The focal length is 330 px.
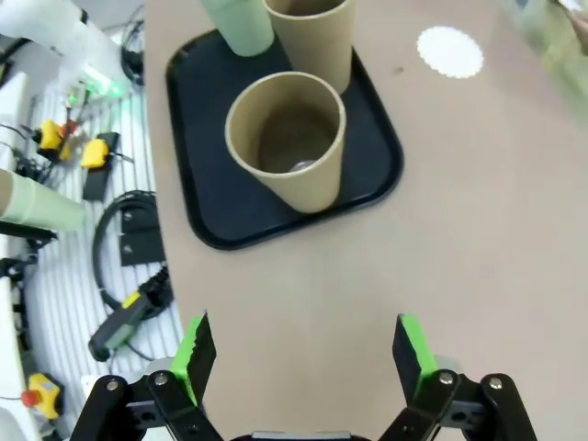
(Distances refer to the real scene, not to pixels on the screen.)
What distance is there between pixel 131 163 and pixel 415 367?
0.65m

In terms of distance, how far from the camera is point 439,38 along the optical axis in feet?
1.27

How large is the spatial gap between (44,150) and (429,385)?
2.668 feet

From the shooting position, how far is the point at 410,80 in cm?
38.4

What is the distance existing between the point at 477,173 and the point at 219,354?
0.37 meters

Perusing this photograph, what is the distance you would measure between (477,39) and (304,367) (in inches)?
19.71

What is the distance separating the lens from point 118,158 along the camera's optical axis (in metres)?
0.61

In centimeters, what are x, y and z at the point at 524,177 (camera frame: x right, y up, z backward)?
(28.1, 6.3, -33.9)

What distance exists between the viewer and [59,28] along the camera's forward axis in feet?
1.46

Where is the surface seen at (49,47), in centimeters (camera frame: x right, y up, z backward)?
(-51.0, 37.6, -47.3)

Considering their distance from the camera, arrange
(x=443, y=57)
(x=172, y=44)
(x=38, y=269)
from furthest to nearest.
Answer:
1. (x=38, y=269)
2. (x=172, y=44)
3. (x=443, y=57)

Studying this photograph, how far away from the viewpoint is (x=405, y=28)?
0.40 m

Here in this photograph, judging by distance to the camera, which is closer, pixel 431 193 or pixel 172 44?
pixel 431 193

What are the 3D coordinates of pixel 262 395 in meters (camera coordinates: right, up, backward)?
(-0.039, -0.192, -0.351)

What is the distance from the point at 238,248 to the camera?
1.222 ft

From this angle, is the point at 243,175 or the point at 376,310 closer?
the point at 376,310

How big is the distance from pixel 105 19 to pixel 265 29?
72.6 centimetres

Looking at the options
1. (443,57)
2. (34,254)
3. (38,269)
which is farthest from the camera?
(38,269)

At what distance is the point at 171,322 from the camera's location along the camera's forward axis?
539mm

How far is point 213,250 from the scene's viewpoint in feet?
1.28

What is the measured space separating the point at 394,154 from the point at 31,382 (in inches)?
33.03

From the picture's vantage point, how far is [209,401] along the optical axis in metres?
0.36
